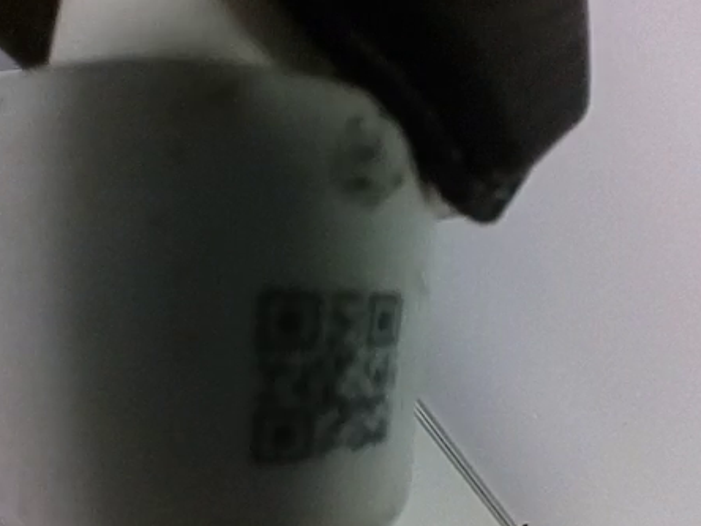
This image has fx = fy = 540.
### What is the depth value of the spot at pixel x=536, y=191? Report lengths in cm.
Approx. 49.3 centimetres

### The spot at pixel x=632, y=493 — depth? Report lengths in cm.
Approx. 51.5 centimetres

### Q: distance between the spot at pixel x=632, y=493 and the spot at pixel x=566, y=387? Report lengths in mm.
Approx. 156 millimetres

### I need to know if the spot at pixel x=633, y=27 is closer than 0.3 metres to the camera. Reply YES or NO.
NO

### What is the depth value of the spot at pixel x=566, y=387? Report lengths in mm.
Approx. 525 millimetres

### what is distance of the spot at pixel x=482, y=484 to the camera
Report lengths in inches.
Approx. 23.3 inches

